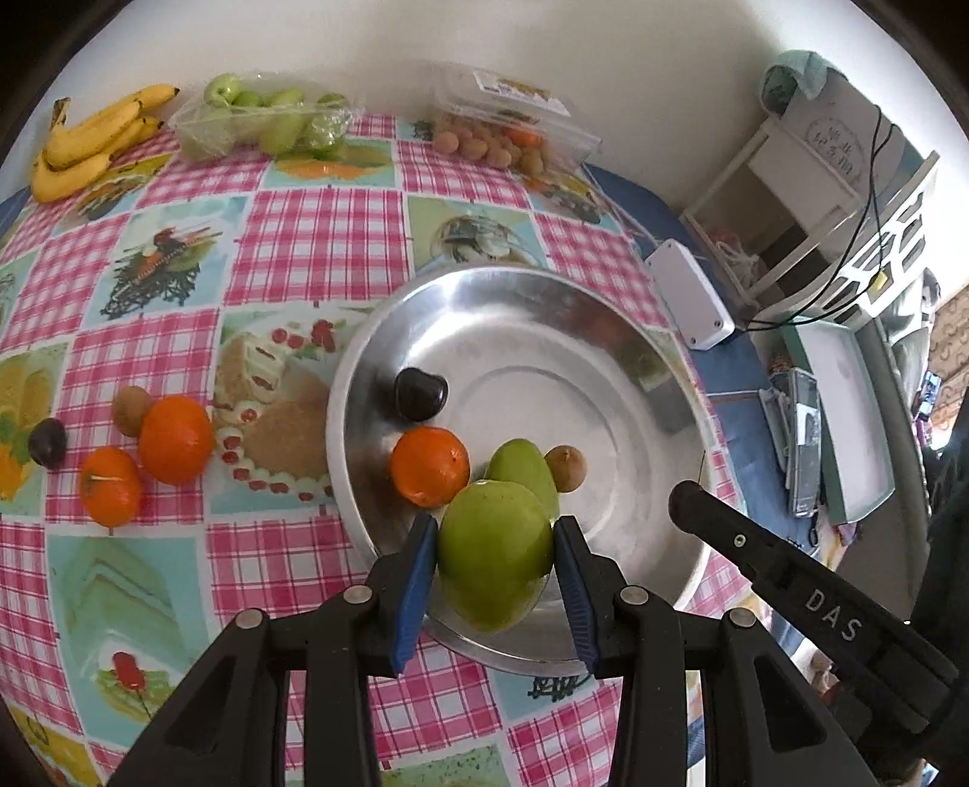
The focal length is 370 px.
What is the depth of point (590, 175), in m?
0.424
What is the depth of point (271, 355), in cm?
17.4
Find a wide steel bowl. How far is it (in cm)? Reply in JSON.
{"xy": [536, 359], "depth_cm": 23.9}
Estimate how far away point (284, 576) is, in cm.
13.9
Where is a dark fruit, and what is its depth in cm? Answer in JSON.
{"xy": [418, 391], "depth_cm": 17.7}
